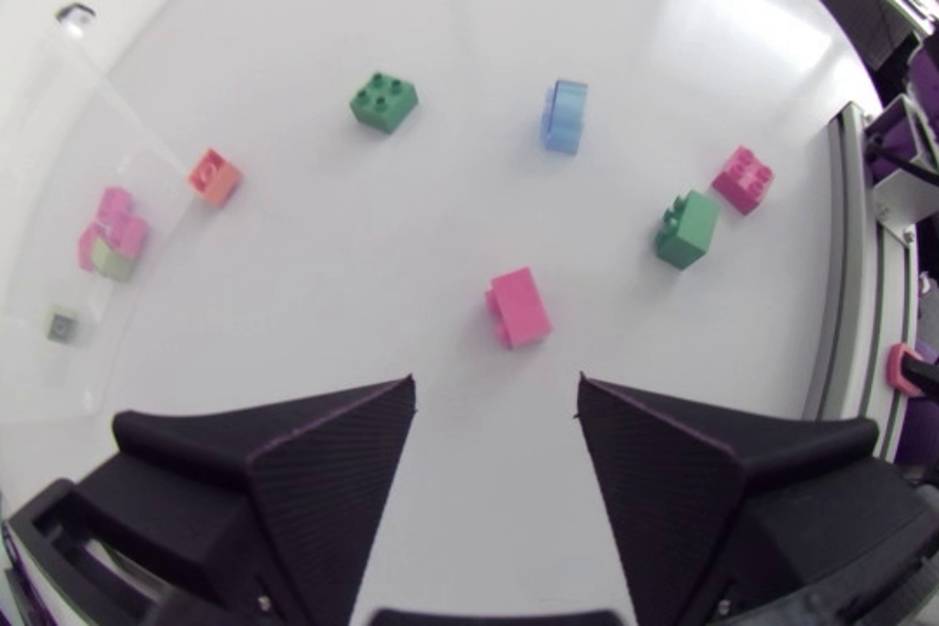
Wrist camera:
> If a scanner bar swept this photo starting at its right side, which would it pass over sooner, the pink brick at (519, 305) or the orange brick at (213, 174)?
The pink brick
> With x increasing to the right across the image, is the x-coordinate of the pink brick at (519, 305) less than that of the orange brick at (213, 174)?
No
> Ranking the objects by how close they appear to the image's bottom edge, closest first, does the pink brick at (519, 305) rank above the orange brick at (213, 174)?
Yes
